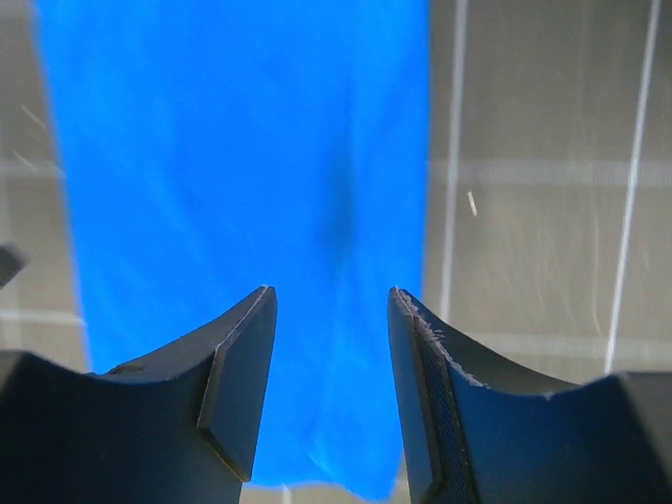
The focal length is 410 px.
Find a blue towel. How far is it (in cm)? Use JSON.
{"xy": [242, 139], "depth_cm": 26.3}
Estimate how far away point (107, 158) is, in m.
0.28
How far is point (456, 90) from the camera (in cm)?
24.4
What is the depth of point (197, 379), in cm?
6.8
